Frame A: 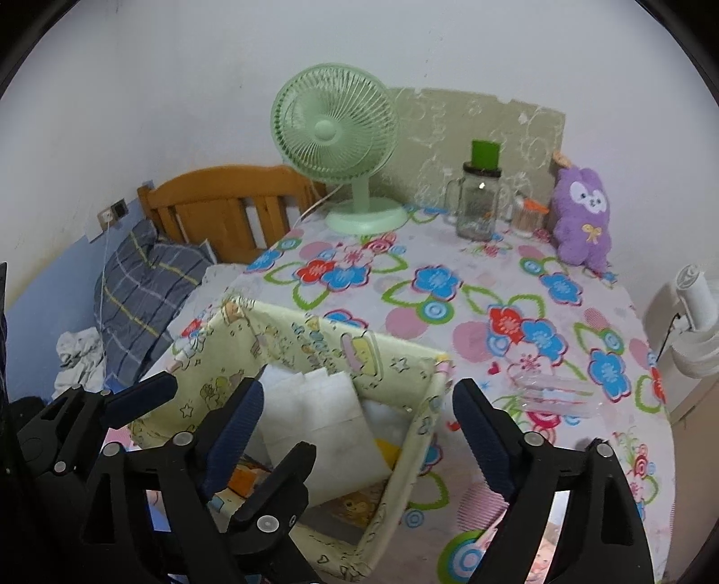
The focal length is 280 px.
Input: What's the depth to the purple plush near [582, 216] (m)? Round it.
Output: 0.37
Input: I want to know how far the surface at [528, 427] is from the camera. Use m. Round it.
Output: 0.22
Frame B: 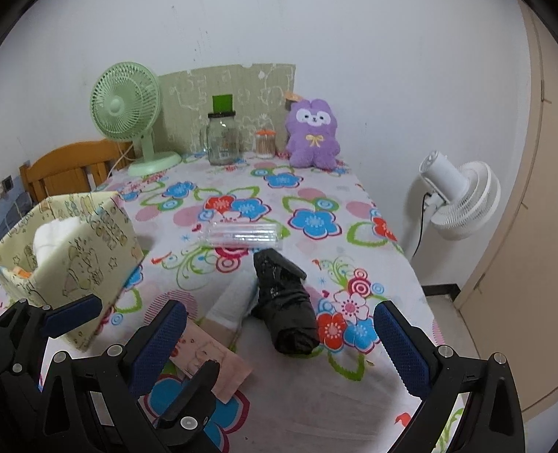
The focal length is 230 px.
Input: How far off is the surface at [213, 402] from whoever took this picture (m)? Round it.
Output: 0.08
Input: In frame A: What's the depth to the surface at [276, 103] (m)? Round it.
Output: 0.35
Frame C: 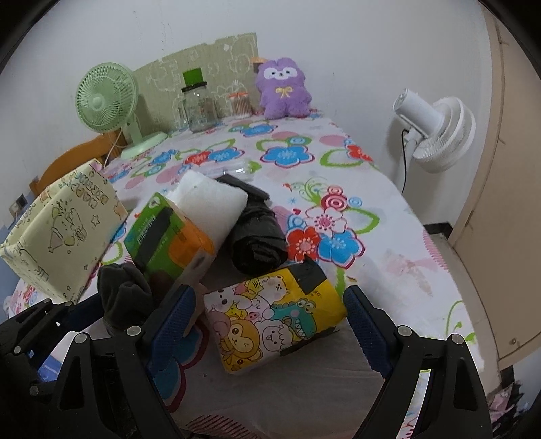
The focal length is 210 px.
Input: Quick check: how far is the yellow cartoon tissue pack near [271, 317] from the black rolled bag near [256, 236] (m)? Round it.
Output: 0.06
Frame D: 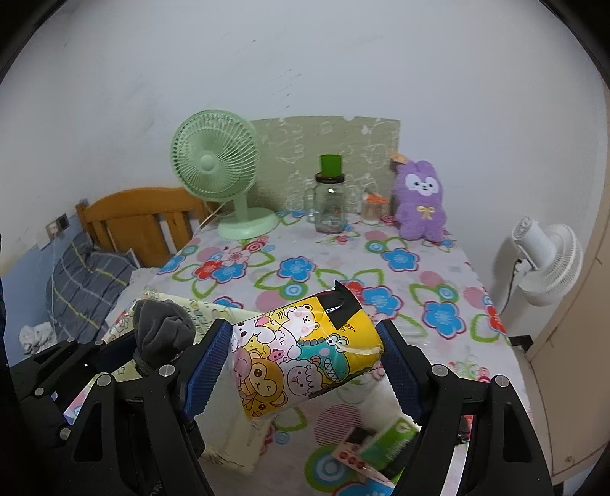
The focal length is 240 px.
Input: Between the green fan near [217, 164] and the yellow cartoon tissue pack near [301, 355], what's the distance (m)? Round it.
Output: 0.44
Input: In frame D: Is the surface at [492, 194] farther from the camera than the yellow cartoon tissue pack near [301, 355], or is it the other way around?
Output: surface at [492, 194]
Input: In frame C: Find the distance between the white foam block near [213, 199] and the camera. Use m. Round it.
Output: 0.15
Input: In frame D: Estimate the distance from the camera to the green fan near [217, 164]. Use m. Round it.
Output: 0.43
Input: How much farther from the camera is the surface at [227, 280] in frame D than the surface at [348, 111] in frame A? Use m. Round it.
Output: 0.11
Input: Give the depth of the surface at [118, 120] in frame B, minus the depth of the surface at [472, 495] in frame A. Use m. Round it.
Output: 0.23
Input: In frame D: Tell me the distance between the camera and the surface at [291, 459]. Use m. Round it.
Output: 0.18
